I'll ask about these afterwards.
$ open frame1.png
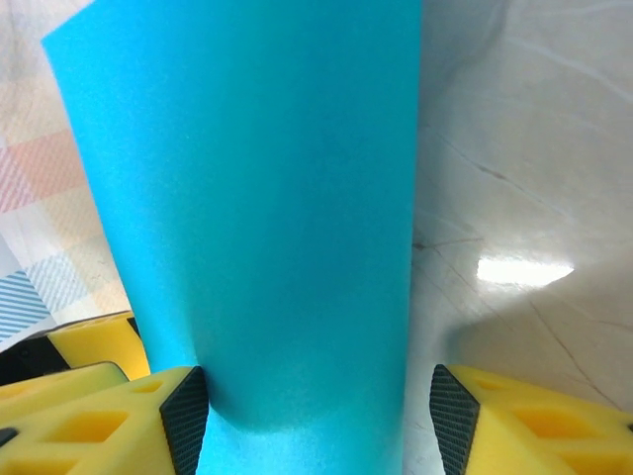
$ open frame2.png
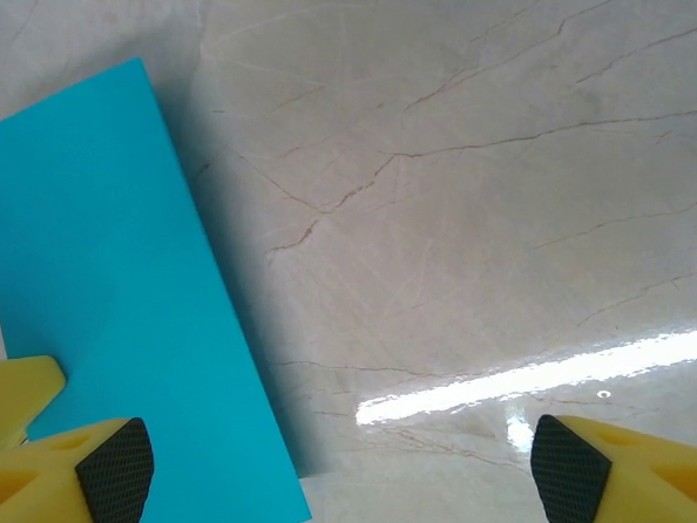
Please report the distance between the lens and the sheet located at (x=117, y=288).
Roughly 7.3 in.

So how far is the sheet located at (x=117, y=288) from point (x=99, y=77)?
Roughly 3.3 in.

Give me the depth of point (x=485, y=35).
Roughly 5.6 in.

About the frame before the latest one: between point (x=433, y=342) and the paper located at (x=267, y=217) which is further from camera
Point (x=433, y=342).

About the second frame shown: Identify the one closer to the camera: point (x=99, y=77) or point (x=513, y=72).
Point (x=513, y=72).

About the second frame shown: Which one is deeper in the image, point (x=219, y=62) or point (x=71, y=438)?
Point (x=219, y=62).

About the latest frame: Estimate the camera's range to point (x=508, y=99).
Roughly 5.6 in.

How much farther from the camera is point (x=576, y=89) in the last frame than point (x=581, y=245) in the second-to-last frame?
2.8 in.

